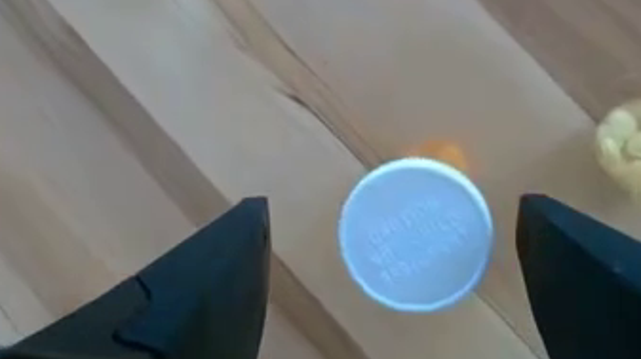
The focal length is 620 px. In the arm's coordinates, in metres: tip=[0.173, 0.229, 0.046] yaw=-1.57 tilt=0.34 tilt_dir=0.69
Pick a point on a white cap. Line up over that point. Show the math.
White cap: pixel (415, 228)
Spot straight below the gripper: (403, 219)
Gap right in the image ≈ 0.002 m
Gap up in the image ≈ -0.001 m
Image right, in the arm's axes = (cos(yaw), sin(yaw)) = (cos(-1.57), sin(-1.57)) = (0.001, -1.000)
Image up, in the arm's axes = (-sin(yaw), cos(yaw)) = (1.000, 0.001)
Move = gap right · image right + gap up · image up = 0.002 · (0.001, -1.000) + (-0.001) · (1.000, 0.001) = (-0.001, -0.002) m
Target = tip + move = (0.173, 0.229) + (-0.001, -0.002) = (0.172, 0.227) m
Length of the move = √((-0.001)² + (-0.002)²) = 0.002 m
Already lined up (within 0.02 m)? 0.002 < 0.02, so yes
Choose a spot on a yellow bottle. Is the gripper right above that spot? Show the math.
Yellow bottle: pixel (630, 132)
Spot straight below the gripper: (403, 219)
Gap right in the image ≈ 0.049 m
Gap up in the image ≈ 0.010 m
Image right, in the arm's axes = (cos(yaw), sin(yaw)) = (cos(-1.57), sin(-1.57)) = (0.001, -1.000)
Image up, in the arm's axes = (-sin(yaw), cos(yaw)) = (1.000, 0.001)
Move = gap right · image right + gap up · image up = 0.049 · (0.001, -1.000) + 0.010 · (1.000, 0.001) = (0.010, -0.049) m
Target = tip + move = (0.173, 0.229) + (0.010, -0.049) = (0.183, 0.180) m
Length of the move = √(0.010² + (-0.049)²) = 0.050 m
Lined up (within 0.02 m)? 0.050 ≥ 0.02, so no
